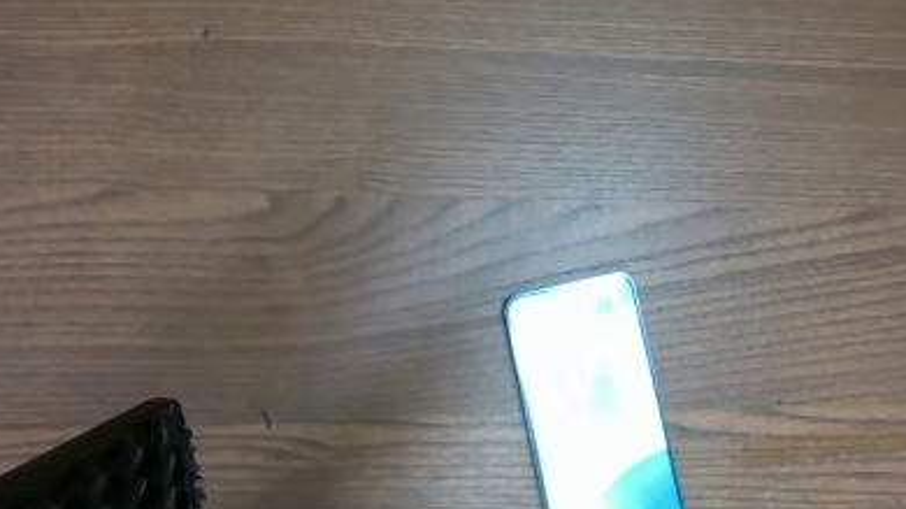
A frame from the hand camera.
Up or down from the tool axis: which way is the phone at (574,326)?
down
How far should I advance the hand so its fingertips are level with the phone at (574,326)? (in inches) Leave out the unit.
10.8
